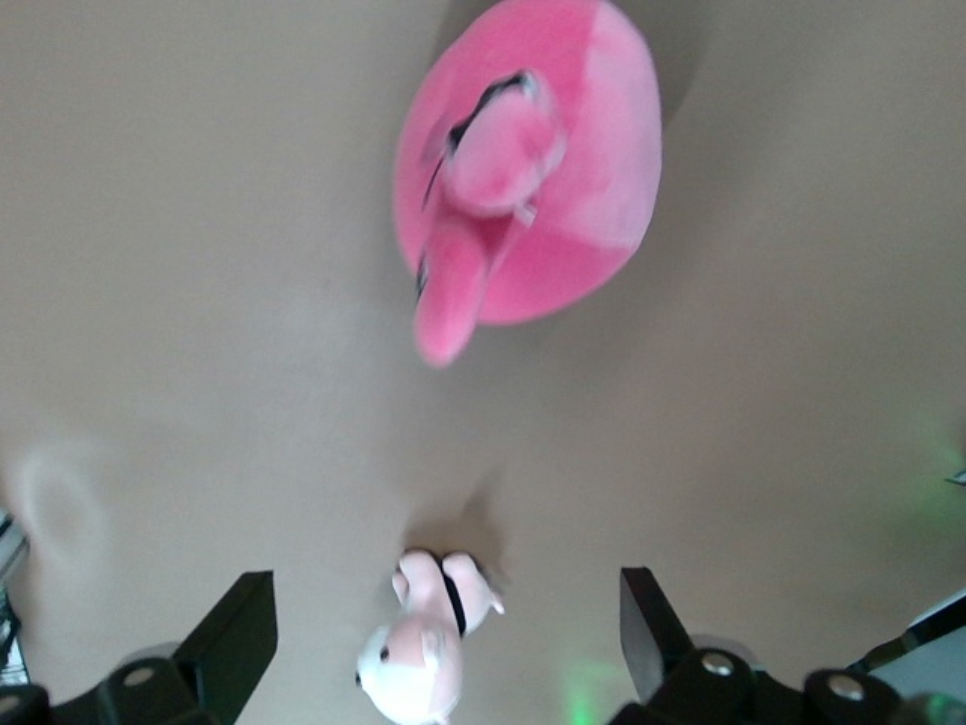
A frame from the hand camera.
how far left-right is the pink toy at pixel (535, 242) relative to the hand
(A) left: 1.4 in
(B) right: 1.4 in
(B) right: 1.4 in
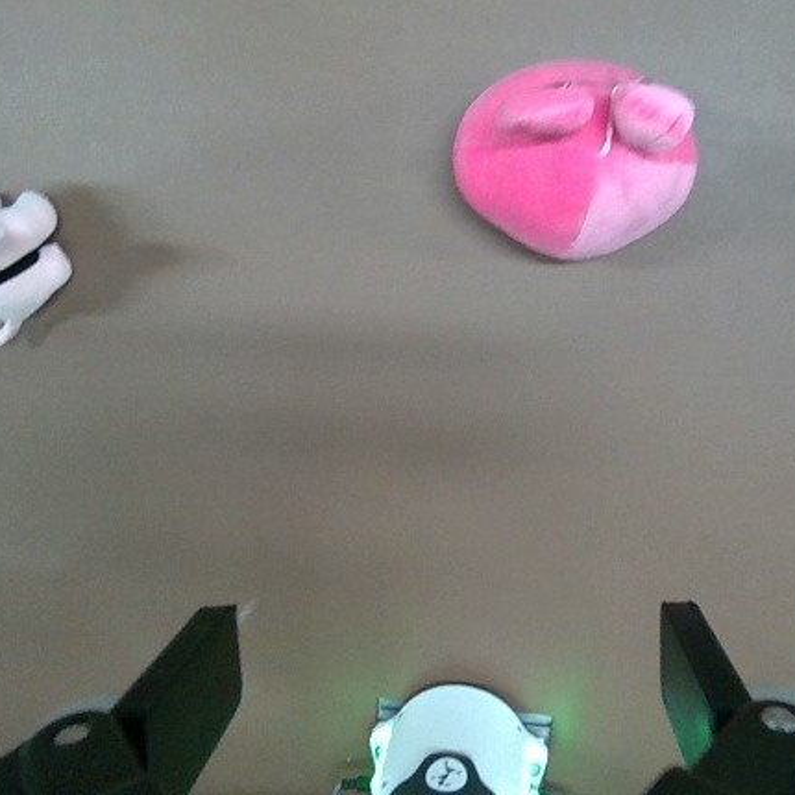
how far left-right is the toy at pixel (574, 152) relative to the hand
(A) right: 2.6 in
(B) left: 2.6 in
(A) right: 2.6 in
